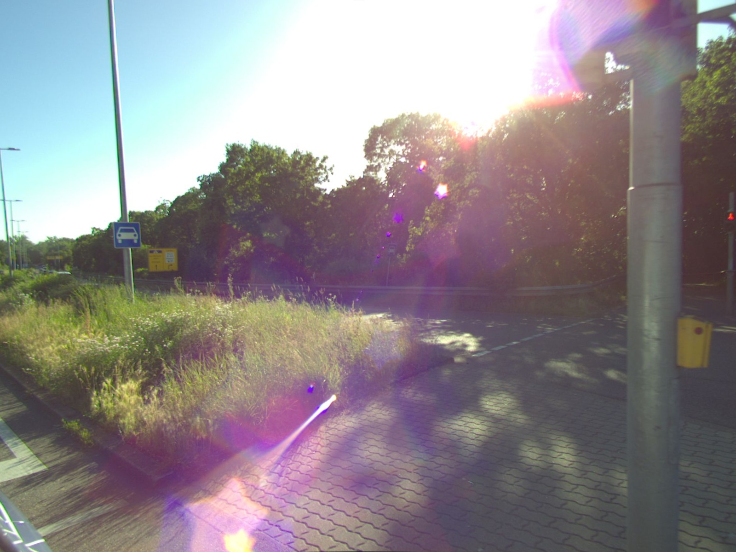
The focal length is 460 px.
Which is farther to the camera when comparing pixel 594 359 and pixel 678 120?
pixel 594 359

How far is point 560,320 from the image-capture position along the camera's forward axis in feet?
42.3

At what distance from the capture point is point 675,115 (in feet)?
5.87

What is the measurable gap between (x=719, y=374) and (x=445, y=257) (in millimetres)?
12964

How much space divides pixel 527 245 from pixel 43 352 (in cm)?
1552

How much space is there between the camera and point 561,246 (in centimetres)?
1760

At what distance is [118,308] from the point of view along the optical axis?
374 inches

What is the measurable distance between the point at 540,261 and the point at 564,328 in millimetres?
6870

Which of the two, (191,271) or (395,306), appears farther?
(191,271)

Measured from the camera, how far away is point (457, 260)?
1888 cm

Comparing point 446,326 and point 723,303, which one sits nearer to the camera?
point 446,326

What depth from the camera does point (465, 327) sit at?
36.7 ft

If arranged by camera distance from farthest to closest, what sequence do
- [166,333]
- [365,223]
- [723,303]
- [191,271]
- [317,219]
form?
[365,223] > [191,271] > [317,219] > [723,303] > [166,333]

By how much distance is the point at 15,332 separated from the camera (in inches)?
347

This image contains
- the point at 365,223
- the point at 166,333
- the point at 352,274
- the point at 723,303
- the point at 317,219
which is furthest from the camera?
the point at 365,223

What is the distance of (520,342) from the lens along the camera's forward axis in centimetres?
856

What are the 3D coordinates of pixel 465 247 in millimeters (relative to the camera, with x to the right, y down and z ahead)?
(4210, -1207, 19936)

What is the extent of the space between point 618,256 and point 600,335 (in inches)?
709

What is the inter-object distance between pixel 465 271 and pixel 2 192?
109 feet

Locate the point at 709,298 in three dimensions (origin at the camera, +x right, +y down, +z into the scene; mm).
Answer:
(12487, 785, 16960)

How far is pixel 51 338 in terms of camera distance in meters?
8.00

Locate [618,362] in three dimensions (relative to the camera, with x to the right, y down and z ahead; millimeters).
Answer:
(3599, 1199, 6633)

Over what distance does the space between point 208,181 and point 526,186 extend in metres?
40.3
